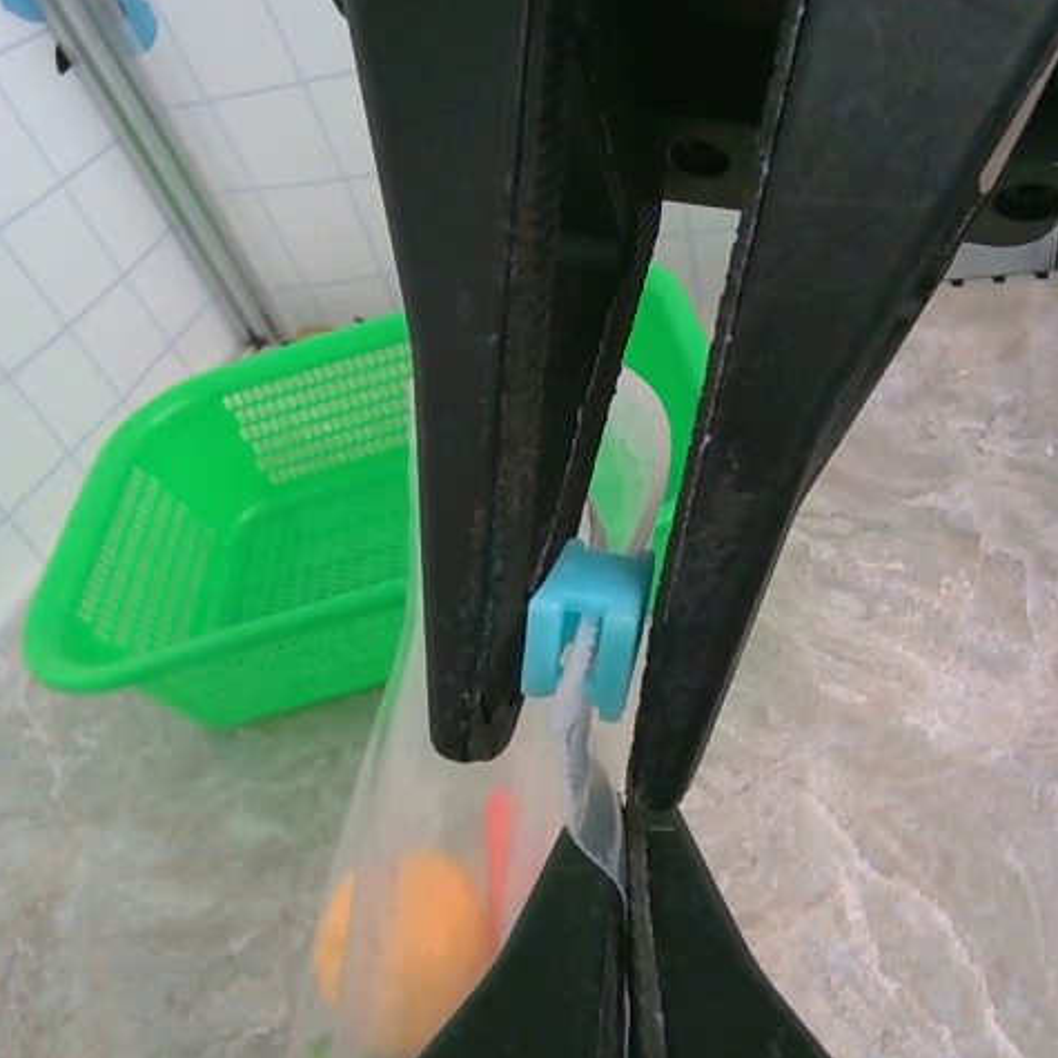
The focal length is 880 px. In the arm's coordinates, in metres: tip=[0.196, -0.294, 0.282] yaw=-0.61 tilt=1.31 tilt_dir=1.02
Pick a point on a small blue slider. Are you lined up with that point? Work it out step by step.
Small blue slider: pixel (595, 584)
Going straight down, the gripper lands at: (626, 832)
Offset right in the image: about 0.005 m (as if seen from straight overhead; perspective puts the point's pixel left of the landing spot)
Offset up in the image: about 0.006 m
Image right, in the arm's axes = (cos(yaw), sin(yaw)) = (cos(-0.61), sin(-0.61)) = (0.820, -0.573)
Image up, in the arm's axes = (-sin(yaw), cos(yaw)) = (0.573, 0.820)
Move = offset right * image right + offset up * image up = 0.005 * (0.820, -0.573) + 0.006 * (0.573, 0.820) = (0.008, 0.002) m
Goal = tip + move = (0.196, -0.294) + (0.008, 0.002) = (0.204, -0.292) m
Distance to move = sqrt(0.008^2 + 0.002^2) = 0.008 m
Lined up (within 0.02 m)? 0.008 < 0.02, so yes
